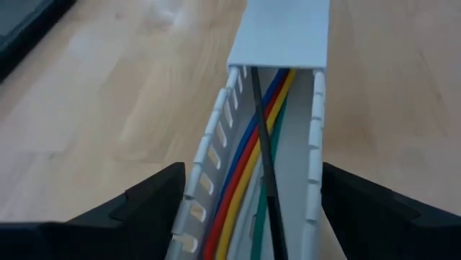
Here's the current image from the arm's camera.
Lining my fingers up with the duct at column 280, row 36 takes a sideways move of 0.016 metres right.
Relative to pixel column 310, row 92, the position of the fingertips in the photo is lower.
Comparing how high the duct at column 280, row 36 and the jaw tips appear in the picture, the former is higher.
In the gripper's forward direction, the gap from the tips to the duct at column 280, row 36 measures 0.040 metres.
